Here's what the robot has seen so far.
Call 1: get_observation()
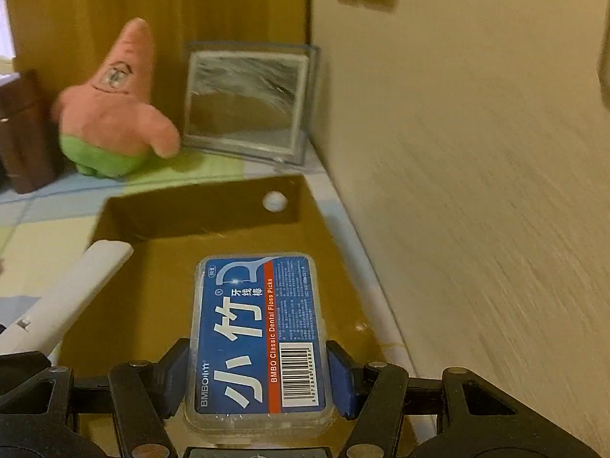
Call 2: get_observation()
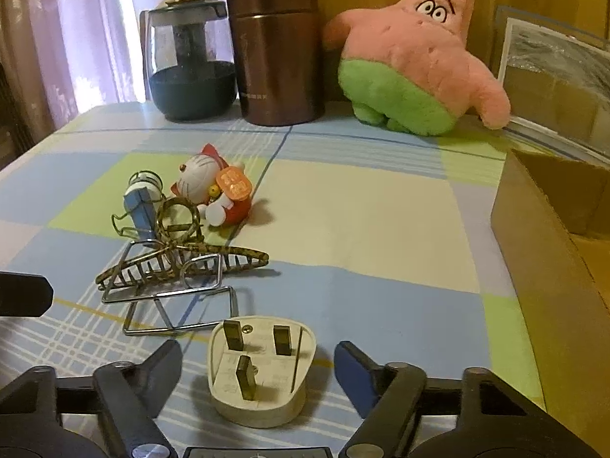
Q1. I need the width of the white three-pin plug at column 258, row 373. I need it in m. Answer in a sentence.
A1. Measured across, the white three-pin plug at column 258, row 373 comes to 0.045m.

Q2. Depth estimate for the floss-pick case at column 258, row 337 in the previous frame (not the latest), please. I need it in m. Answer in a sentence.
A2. The distance from the camera to the floss-pick case at column 258, row 337 in the previous frame (not the latest) is 0.128m.

